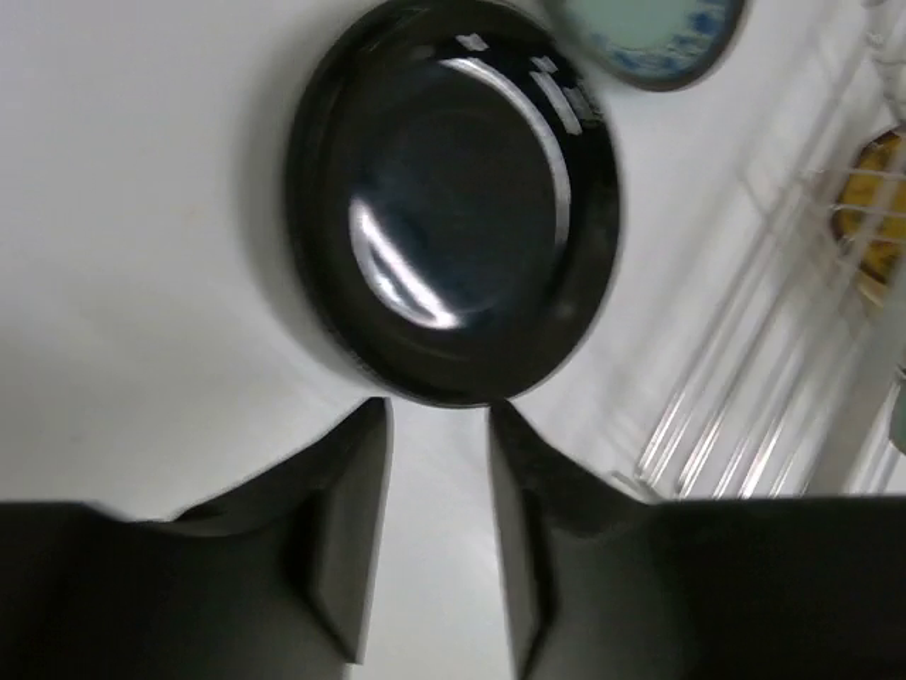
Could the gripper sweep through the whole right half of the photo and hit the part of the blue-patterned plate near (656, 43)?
yes
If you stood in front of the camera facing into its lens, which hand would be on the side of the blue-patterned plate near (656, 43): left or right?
left
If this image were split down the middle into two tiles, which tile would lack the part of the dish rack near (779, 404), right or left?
left
